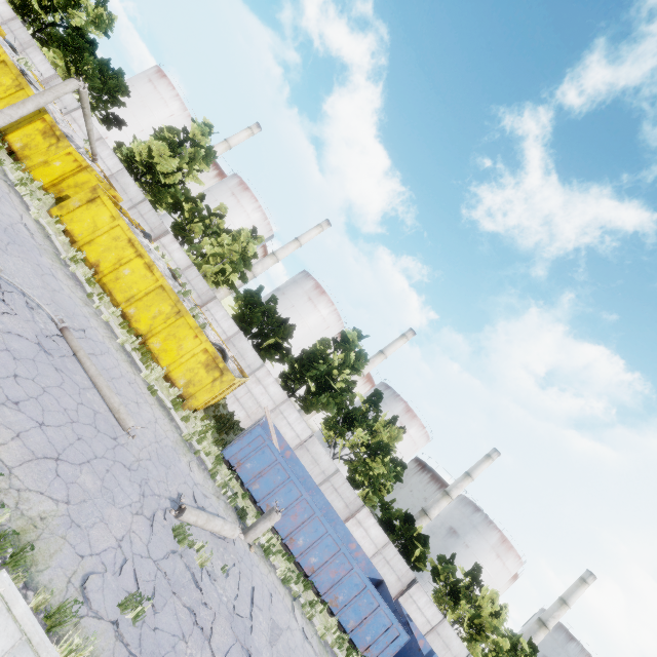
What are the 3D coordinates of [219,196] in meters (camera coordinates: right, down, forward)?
(-18.35, -22.14, 55.12)

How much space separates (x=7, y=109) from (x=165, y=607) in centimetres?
1859

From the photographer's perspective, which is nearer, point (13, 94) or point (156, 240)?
point (13, 94)

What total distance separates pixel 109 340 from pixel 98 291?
12.2 feet

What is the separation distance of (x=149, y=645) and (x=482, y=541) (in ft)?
199

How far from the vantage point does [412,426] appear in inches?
2076

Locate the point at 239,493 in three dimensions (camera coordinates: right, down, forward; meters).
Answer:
(-3.92, 7.28, 14.52)

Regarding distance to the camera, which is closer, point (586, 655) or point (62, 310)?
point (62, 310)

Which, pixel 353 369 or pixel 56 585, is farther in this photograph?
pixel 353 369

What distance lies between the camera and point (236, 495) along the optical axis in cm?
1355

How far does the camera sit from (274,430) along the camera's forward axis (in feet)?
61.2

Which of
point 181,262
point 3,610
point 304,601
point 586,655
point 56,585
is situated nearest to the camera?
point 3,610

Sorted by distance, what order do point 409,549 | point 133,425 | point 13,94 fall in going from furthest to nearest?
point 409,549 > point 13,94 > point 133,425

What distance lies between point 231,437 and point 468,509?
53.1m

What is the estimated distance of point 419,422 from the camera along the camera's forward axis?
53.0m

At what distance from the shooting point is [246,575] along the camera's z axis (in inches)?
415

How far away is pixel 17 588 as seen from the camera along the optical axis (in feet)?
15.3

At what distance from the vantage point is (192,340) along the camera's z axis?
50.5ft

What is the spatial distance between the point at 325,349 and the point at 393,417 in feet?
24.6

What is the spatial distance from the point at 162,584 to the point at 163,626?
0.81m

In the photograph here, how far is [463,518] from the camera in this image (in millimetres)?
54969

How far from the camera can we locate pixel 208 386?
15109 millimetres

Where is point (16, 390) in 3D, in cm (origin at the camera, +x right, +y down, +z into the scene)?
(-659, 131, 695)
